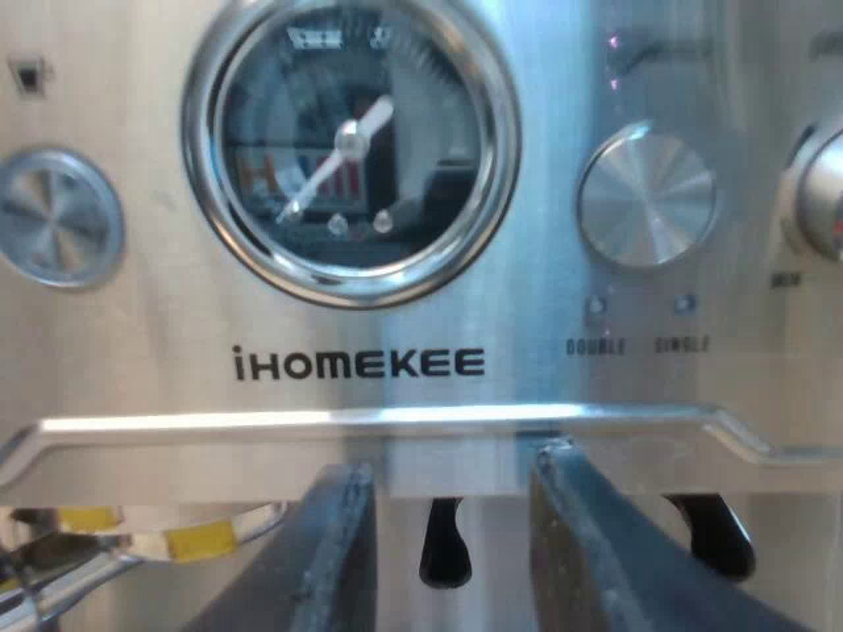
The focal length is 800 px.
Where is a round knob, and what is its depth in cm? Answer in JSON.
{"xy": [646, 198], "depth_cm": 11.7}
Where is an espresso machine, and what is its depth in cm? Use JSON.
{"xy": [132, 382], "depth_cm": 12.8}
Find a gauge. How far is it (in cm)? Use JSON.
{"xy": [349, 145], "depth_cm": 11.9}
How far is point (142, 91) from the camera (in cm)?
11.4
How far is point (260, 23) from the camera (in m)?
0.111
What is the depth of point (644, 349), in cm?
12.5
